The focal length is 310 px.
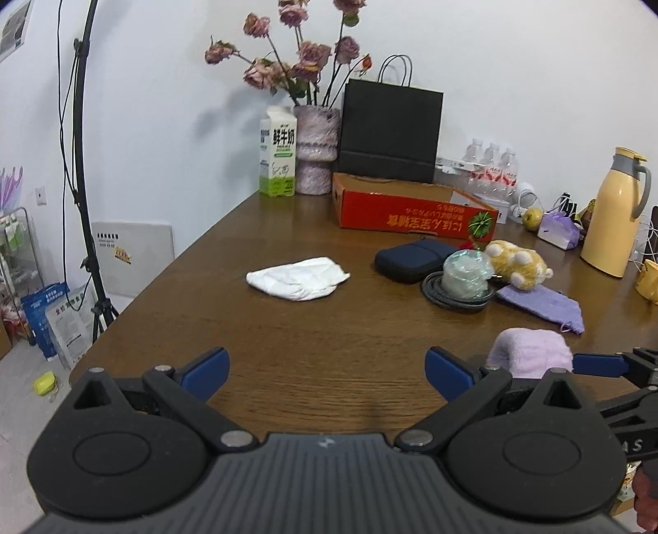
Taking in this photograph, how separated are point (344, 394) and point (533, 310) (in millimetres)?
275

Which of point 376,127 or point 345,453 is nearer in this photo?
point 345,453

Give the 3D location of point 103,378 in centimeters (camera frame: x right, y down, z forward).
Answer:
(-7.0, 3.3, 7.3)

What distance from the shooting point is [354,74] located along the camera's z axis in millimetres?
754

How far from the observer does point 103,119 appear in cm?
80.9

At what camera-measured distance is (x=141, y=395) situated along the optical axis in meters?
0.080

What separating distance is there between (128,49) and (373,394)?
1.258m

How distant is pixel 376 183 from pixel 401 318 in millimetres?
518

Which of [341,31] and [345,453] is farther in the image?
[341,31]

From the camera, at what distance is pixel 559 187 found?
0.836 metres

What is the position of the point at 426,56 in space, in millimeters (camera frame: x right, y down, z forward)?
(292, -647, 709)

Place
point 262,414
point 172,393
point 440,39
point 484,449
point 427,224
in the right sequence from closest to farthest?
1. point 484,449
2. point 172,393
3. point 262,414
4. point 427,224
5. point 440,39

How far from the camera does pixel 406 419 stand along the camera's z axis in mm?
197

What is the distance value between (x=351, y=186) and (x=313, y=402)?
2.059 feet

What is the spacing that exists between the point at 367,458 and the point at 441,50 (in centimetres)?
101.1

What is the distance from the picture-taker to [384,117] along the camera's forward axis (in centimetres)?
71.2

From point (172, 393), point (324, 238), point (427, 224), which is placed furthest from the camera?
point (427, 224)

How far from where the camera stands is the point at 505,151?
0.809 meters

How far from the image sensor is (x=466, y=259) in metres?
0.331

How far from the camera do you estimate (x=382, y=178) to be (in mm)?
755

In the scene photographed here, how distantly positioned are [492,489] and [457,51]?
1032 millimetres

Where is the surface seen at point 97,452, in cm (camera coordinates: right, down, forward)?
(-4.8, 3.7, 4.2)
